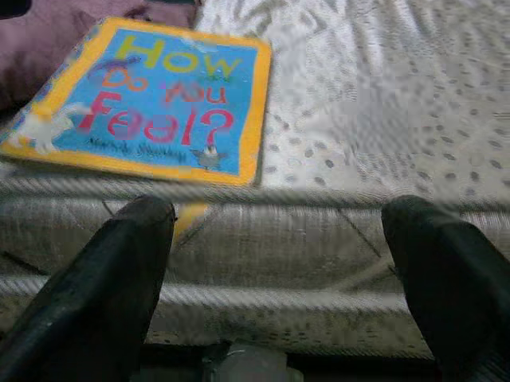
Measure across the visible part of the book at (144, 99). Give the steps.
True size ~ 17.0 cm
Edge pixels: (45, 84), (263, 117)
Apparent size = sqrt((263 - 45)**2 + (117 - 84)**2) = 220 px
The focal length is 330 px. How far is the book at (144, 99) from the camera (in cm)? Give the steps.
Depth = focal length * true size / apparent size = 330 * 17.0 / 220 = 25.5 cm
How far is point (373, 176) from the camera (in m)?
0.22
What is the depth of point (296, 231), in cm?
20.1
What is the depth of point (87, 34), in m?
0.29
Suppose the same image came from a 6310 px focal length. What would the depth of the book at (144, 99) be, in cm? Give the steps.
Depth = focal length * true size / apparent size = 6310 * 17.0 / 220 = 487.6 cm
